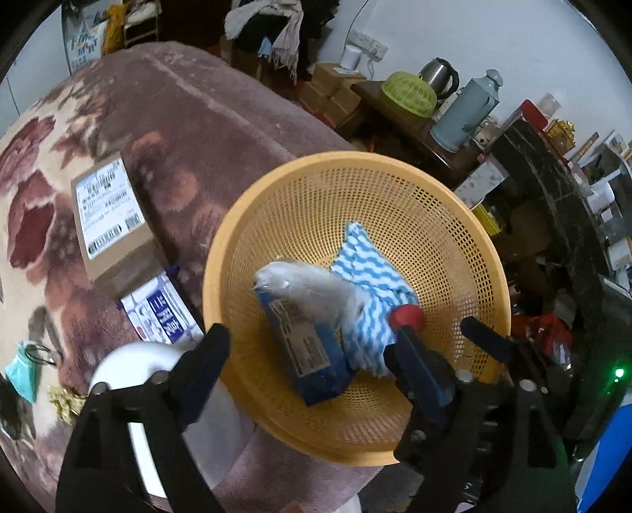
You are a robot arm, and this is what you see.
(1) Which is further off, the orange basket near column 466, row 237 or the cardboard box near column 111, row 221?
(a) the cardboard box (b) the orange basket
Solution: b
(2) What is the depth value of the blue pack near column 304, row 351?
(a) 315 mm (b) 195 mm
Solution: b
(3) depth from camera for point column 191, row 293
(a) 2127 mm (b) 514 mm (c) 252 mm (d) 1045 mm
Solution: c
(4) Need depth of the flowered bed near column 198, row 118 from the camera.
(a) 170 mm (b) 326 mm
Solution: b
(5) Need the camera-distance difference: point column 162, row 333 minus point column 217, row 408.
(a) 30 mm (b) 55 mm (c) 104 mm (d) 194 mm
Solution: c
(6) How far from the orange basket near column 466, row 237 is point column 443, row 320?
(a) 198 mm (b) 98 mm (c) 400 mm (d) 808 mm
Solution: b
